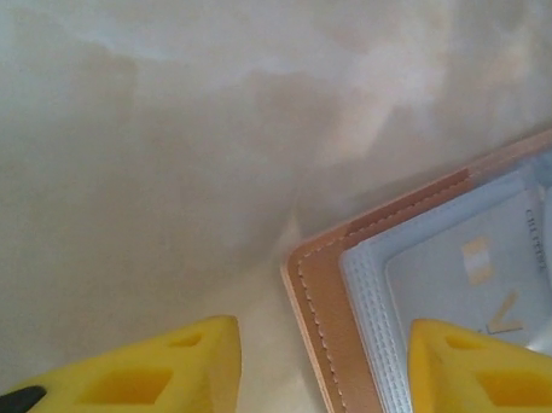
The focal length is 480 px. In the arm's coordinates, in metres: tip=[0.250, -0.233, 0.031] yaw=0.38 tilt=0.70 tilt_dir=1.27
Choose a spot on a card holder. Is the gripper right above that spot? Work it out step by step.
Card holder: at (319, 312)
Going straight down, the gripper lands at: (290, 322)
Gap right in the picture: about 0.006 m
Gap up in the picture: about 0.002 m
Picture right, in the arm's axes = (cos(yaw), sin(yaw)) = (cos(0.38), sin(0.38)) = (0.929, 0.371)
Picture up, in the arm's axes = (-sin(yaw), cos(yaw)) = (-0.371, 0.929)
Move = gap right * picture right + gap up * picture up = 0.006 * (0.929, 0.371) + 0.002 * (-0.371, 0.929) = (0.005, 0.004) m
Goal = tip + move = (0.250, -0.233) + (0.005, 0.004) = (0.255, -0.229) m
Distance to move = sqrt(0.005^2 + 0.004^2) = 0.006 m
Lined up (within 0.02 m)? 0.006 < 0.02, so yes
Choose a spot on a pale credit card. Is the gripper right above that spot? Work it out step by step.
Pale credit card: at (472, 279)
Going straight down, the gripper lands at: (290, 322)
Gap right in the picture: about 0.046 m
Gap up in the picture: about 0.008 m
Picture right, in the arm's axes = (cos(yaw), sin(yaw)) = (cos(0.38), sin(0.38)) = (0.929, 0.371)
Picture up, in the arm's axes = (-sin(yaw), cos(yaw)) = (-0.371, 0.929)
Move = gap right * picture right + gap up * picture up = 0.046 * (0.929, 0.371) + 0.008 * (-0.371, 0.929) = (0.040, 0.024) m
Goal = tip + move = (0.250, -0.233) + (0.040, 0.024) = (0.290, -0.209) m
Distance to move = sqrt(0.040^2 + 0.024^2) = 0.047 m
Lined up (within 0.02 m)? 0.047 >= 0.02, so no
